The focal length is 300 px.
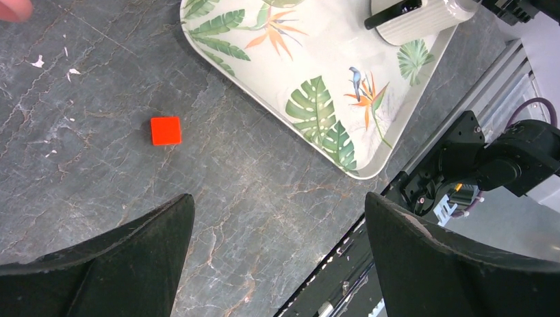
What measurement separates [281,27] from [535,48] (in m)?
0.526

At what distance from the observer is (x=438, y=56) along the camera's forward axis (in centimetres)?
43.6

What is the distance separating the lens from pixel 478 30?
49.9cm

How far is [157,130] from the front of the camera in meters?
0.267

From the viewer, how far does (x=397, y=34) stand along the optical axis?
1.237ft

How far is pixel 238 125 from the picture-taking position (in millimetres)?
326

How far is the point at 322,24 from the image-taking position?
14.11 inches

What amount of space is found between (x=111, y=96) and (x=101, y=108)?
0.015 meters

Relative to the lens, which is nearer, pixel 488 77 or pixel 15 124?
pixel 15 124

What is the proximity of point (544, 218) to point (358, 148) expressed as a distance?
1.715 ft

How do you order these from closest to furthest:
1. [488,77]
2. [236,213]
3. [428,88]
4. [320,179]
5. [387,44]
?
[236,213], [320,179], [387,44], [428,88], [488,77]

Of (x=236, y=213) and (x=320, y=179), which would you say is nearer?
(x=236, y=213)

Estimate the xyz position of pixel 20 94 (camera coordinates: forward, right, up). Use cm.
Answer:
(24.5, -21.6, 5.3)

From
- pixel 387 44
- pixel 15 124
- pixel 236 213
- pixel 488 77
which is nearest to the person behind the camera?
pixel 15 124

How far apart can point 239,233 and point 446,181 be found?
328 mm

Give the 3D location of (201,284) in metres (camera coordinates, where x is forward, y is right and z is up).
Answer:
(0.314, -0.084, -0.135)

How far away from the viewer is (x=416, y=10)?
332mm

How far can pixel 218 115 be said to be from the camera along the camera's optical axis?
0.316 meters

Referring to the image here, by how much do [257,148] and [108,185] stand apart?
0.152 meters

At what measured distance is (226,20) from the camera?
312 millimetres

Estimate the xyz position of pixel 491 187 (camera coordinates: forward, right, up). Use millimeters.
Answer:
(381, 277, -38)

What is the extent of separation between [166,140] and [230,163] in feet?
0.250

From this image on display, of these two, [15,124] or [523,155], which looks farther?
[523,155]
